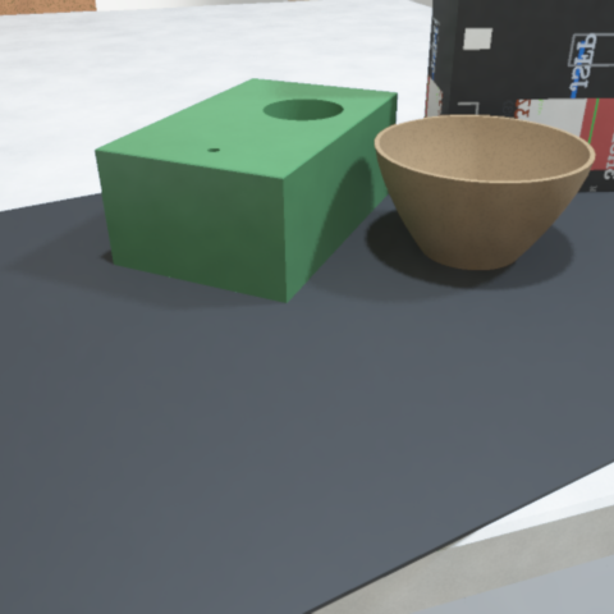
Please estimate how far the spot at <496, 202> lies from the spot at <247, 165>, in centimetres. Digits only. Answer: 10.2
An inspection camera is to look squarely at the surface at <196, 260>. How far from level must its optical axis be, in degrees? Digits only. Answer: 0
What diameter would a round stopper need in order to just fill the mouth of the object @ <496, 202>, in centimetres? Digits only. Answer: 9.3
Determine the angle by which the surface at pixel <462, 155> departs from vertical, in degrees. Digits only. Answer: 23
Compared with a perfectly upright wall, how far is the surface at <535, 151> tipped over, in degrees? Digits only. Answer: 19
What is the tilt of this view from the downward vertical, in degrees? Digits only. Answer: 59
